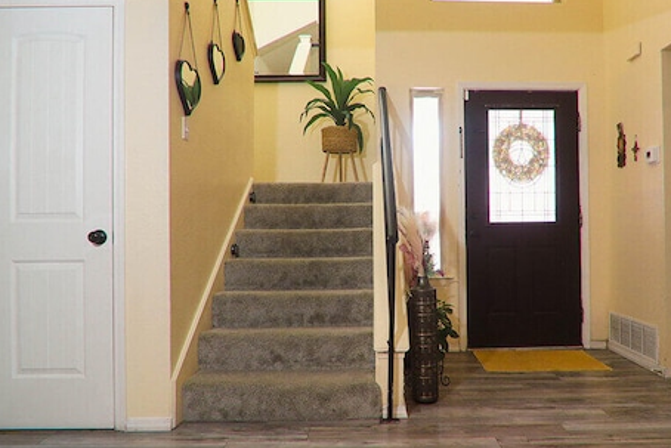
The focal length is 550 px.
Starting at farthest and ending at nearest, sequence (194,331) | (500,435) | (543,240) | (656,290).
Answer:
1. (543,240)
2. (656,290)
3. (194,331)
4. (500,435)

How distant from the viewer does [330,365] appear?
2.99 m

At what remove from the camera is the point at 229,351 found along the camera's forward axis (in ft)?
10.0

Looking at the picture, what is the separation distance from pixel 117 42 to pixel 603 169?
3.59m

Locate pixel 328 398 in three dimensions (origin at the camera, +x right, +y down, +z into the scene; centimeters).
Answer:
(-3, 85, 272)

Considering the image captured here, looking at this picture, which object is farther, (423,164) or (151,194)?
(423,164)

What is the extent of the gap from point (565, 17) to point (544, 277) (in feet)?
6.97

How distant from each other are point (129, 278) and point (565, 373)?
9.01 ft

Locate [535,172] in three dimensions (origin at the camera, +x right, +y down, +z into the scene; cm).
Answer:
(163, -42, 439)

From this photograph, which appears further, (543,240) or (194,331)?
(543,240)

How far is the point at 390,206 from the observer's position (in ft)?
8.77

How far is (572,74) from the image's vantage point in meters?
4.36

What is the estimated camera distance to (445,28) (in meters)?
4.44

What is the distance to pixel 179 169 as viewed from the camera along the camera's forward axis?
2890mm

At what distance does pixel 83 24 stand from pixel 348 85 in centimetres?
211

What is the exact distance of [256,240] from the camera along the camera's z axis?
147 inches

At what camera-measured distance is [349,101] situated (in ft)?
15.9

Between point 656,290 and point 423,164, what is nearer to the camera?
point 656,290

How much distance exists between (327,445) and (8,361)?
1.59 meters

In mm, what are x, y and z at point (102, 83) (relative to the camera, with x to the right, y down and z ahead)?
(-1107, -674, 2788)

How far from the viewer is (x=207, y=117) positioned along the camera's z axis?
3.31 m

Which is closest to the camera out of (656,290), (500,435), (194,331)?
(500,435)

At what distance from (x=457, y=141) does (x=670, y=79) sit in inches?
61.9
